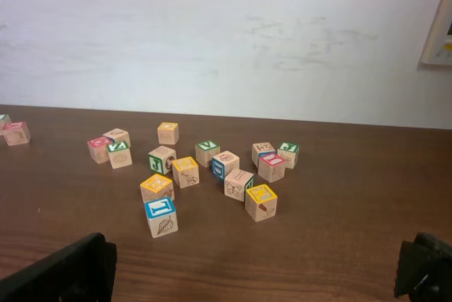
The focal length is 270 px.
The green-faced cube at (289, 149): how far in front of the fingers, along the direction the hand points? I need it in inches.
~12.9 inches
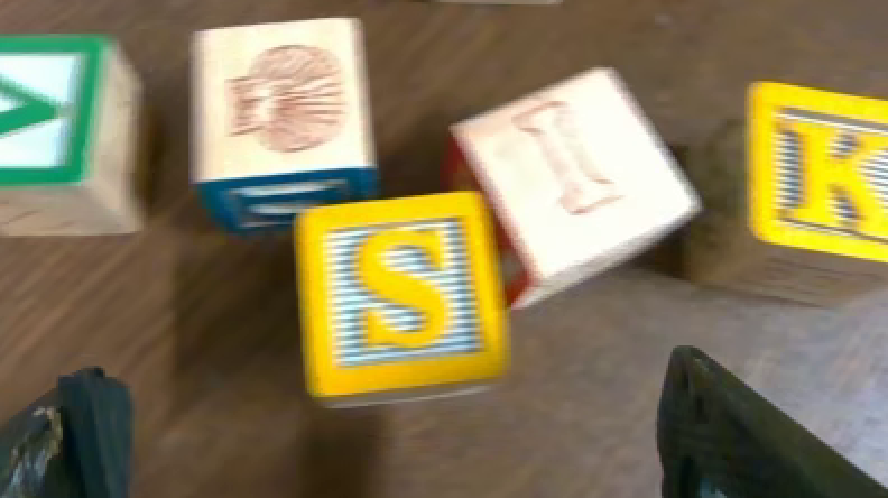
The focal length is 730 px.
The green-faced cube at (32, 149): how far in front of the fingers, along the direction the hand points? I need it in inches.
~1.7 inches
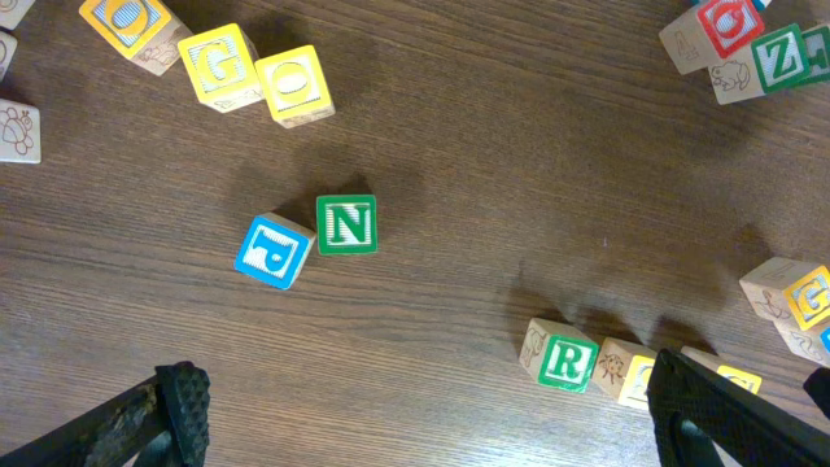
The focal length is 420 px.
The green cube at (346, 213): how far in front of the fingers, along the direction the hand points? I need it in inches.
~5.0 inches
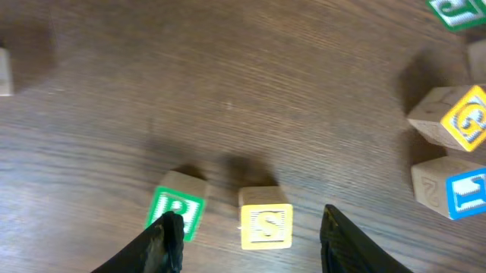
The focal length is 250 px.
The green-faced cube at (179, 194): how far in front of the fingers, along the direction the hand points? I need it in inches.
~1.8 inches
